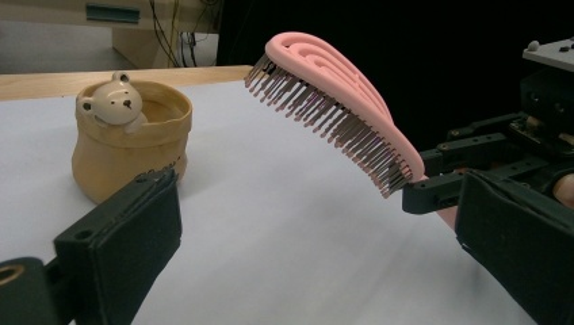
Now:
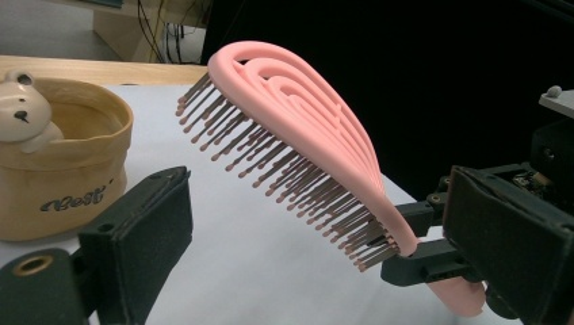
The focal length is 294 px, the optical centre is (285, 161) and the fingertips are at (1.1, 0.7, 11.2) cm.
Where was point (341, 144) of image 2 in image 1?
[365, 99]
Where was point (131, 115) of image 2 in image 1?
[190, 104]
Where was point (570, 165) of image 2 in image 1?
[551, 105]
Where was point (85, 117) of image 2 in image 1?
[151, 110]
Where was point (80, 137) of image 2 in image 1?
[160, 121]
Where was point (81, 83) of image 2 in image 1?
[148, 82]
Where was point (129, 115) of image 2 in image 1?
[188, 104]
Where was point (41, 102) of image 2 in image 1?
[136, 94]
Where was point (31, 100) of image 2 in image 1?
[131, 93]
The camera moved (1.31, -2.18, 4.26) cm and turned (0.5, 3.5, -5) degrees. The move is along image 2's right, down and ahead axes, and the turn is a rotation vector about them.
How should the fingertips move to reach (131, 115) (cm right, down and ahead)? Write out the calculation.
In image 1: (190, 104)
Lens distortion: small
Without the rotation = (190, 104) rotated by (-0.5, -3.5, 5) degrees = (175, 96)
Parallax in x = 175 - 131 = 44 px
Pixels from centre = 175 - 285 = -110 px
Depth = (focal length · move right - pixels from centre · move ahead) / parallax = (294 · 1.31 - (-110) · 4.26) / 44 = (385.14 - (-468.6)) / 44 = 853.74 / 44 = 19.4 cm
Right of the camera = (x - centre x) · depth / focal length = (131 - 285) · 19.4 / 294 = -10.2 cm
Down from the camera = (y - centre y) · depth / focal length = (115 - 161) · 19.4 / 294 = -3.0 cm
From the fingertips = (right, down, depth) - fingertips = (-10.2, -3.0, 19.4) - (1.1, 0.7, 11.2) = (-11.3, -3.7, 8.2) cm
If I closed now, would that point be between the fingertips? no
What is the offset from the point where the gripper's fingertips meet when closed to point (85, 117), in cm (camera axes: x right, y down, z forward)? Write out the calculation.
In image 1: (151, 110)
Lens distortion: small
Without the rotation = (151, 110) rotated by (-0.5, -3.5, 5) degrees = (134, 99)
Parallax in x = 134 - 85 = 49 px
Pixels from centre = 134 - 285 = -151 px
Depth = (focal length · move right - pixels from centre · move ahead) / parallax = (294 · 1.31 - (-151) · 4.26) / 49 = (385.14 - (-643.26)) / 49 = 1028.4 / 49 = 21.0 cm
Right of the camera = (x - centre x) · depth / focal length = (85 - 285) · 21.0 / 294 = -14.3 cm
Down from the camera = (y - centre y) · depth / focal length = (117 - 161) · 21.0 / 294 = -3.1 cm
From the fingertips = (right, down, depth) - fingertips = (-14.3, -3.1, 21.0) - (1.1, 0.7, 11.2) = (-15.4, -3.8, 9.8) cm
If I closed now, would that point be between the fingertips? no
